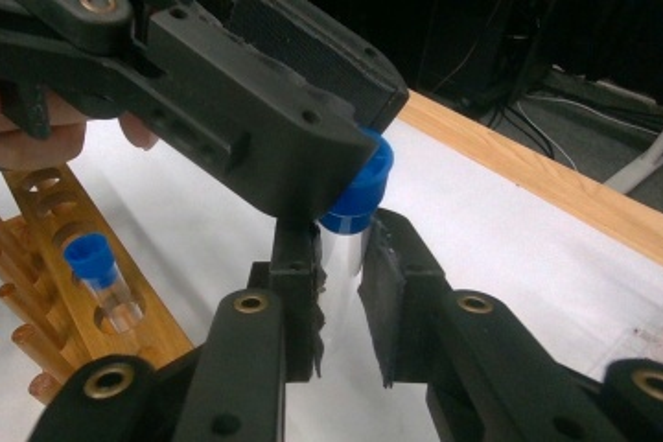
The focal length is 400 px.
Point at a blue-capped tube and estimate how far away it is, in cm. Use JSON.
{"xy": [89, 258], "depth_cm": 15.2}
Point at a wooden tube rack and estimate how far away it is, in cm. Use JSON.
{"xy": [65, 336], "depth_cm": 24.6}
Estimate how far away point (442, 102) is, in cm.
159.5
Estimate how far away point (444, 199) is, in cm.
35.8
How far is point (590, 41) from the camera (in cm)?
177.3
